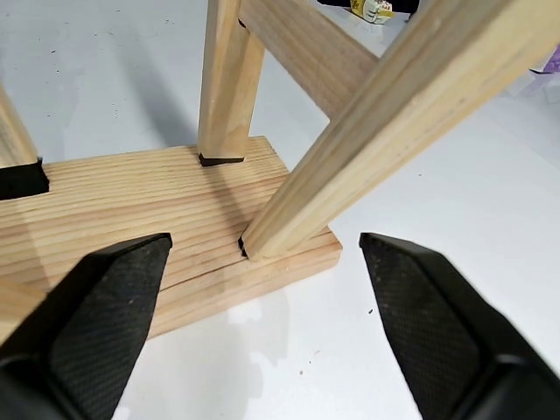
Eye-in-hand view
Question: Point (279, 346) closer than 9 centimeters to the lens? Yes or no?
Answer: no

